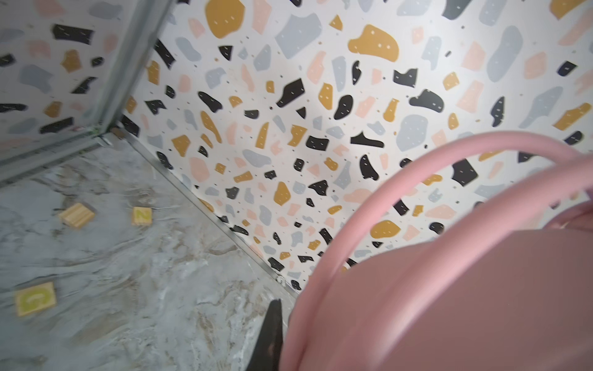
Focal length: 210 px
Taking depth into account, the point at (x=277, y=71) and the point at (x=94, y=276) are 0.43 m apart.
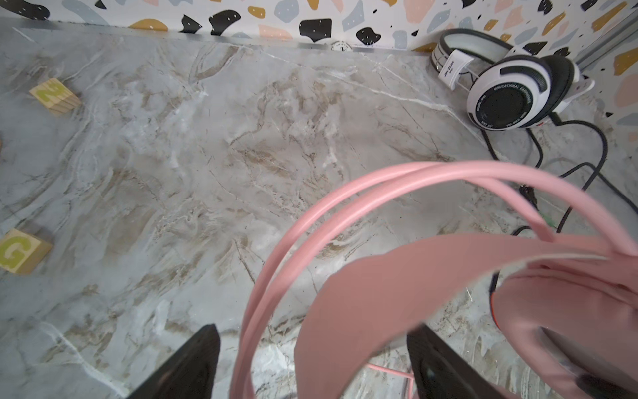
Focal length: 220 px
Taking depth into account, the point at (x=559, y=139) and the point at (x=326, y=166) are 0.47 m apart.
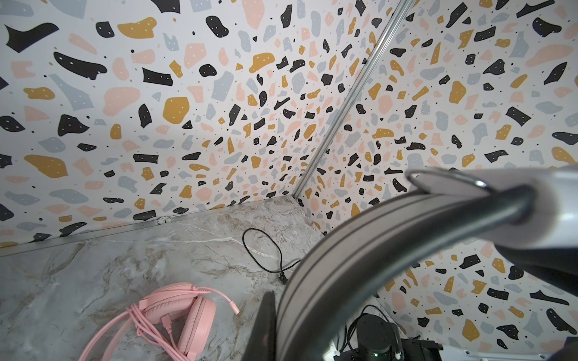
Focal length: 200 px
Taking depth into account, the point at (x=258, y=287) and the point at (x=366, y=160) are 0.60 m apart.
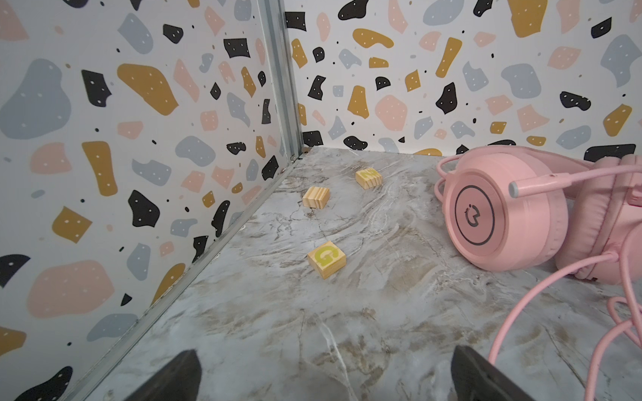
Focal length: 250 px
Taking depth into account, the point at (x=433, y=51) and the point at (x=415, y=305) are 0.37 m apart.
